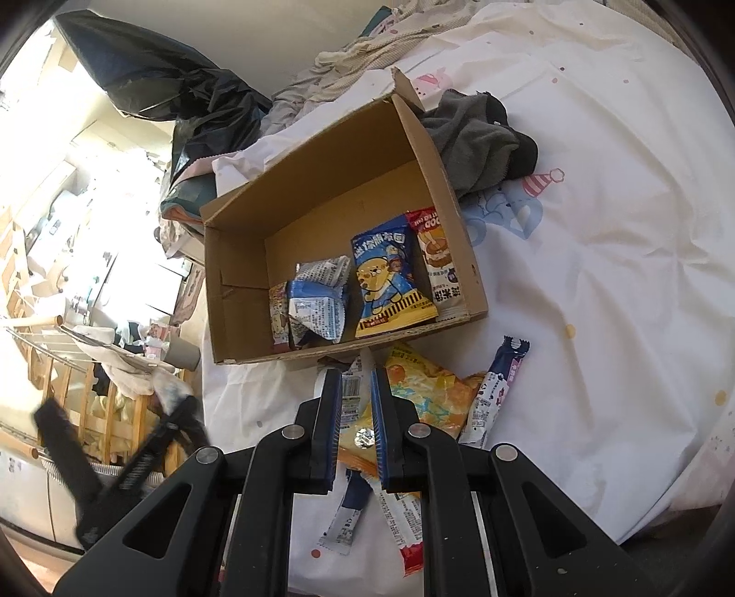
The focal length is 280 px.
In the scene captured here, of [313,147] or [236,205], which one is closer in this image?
[313,147]

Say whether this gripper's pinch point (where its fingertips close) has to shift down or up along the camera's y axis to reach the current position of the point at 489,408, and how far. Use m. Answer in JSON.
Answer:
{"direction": "down", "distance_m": 0.038}

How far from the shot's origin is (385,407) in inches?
3.51

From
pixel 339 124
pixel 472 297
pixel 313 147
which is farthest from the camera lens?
pixel 313 147

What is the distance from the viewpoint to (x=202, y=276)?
7.335 ft

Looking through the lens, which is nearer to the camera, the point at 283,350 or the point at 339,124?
the point at 339,124

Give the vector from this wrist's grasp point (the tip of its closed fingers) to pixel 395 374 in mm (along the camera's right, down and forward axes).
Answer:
(28, 15, 79)

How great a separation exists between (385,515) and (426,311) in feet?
0.58

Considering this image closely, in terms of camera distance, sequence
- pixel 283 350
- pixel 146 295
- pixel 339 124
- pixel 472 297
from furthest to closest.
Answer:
pixel 146 295 → pixel 283 350 → pixel 339 124 → pixel 472 297

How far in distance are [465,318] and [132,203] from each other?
3.37 meters

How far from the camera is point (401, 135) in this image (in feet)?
0.75

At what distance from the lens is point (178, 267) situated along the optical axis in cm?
252.5

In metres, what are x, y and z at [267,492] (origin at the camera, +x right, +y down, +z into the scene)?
(-0.020, 0.042, 0.051)

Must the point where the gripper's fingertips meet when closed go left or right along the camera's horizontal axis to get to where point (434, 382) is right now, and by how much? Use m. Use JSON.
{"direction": "right", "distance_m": 0.056}

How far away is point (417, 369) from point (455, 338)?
0.06 m

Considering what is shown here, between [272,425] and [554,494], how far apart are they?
13.30 inches

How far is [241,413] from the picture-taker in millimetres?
363

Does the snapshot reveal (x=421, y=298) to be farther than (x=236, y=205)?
No

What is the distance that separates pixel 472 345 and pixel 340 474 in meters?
0.17

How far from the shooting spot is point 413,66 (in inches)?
19.56

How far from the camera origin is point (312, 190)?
11.94 inches

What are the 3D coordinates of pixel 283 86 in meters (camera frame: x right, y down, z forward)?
(-0.420, -1.264, 1.234)

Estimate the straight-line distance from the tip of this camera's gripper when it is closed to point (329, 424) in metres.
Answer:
0.05

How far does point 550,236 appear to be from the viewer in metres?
0.21

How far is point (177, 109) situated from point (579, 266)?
4.352ft

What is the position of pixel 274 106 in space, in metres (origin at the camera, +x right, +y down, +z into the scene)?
(-0.347, -0.847, 0.951)

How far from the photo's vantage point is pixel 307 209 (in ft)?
1.13
